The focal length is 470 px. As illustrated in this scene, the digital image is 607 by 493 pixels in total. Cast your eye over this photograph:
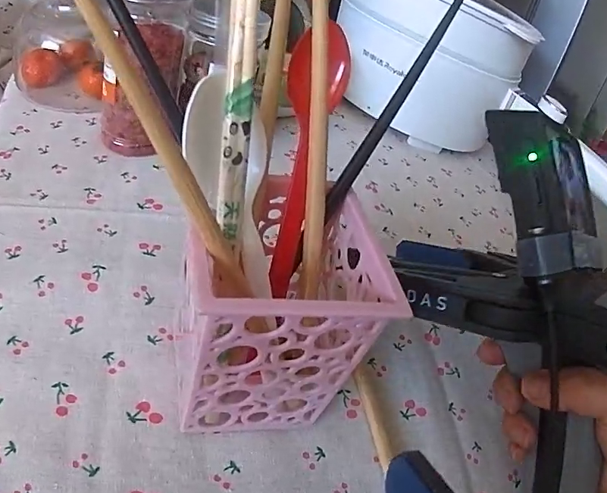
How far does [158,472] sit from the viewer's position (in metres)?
0.184

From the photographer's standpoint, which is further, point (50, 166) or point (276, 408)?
point (50, 166)

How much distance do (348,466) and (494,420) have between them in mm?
115

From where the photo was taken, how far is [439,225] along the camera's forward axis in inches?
16.03

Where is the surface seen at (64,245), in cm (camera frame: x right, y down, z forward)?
(-14.4, -0.4, 25.8)

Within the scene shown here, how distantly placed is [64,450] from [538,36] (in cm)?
52.6

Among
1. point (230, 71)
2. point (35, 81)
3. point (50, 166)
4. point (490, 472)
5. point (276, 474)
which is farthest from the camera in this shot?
point (35, 81)

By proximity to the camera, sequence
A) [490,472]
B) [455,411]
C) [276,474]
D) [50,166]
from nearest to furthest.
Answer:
[276,474] → [490,472] → [455,411] → [50,166]

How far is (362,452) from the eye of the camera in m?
0.226

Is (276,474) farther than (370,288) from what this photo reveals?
Yes

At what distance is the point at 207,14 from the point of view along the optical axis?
296 mm

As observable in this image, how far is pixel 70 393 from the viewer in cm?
19.6

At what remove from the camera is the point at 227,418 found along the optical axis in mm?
203

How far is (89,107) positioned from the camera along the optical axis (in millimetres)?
371

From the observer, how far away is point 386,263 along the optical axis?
0.180 metres

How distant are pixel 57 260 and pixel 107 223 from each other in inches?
1.81

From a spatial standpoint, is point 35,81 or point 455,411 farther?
point 35,81

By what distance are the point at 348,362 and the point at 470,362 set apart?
0.502 ft

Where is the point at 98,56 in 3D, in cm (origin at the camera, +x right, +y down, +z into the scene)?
(-16.7, -17.4, 35.8)

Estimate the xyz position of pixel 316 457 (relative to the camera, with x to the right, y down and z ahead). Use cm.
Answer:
(1.0, 10.4, 21.6)

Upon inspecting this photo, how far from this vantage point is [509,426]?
0.738 feet

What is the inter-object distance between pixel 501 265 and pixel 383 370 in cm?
10.0

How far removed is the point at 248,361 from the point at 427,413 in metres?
0.139
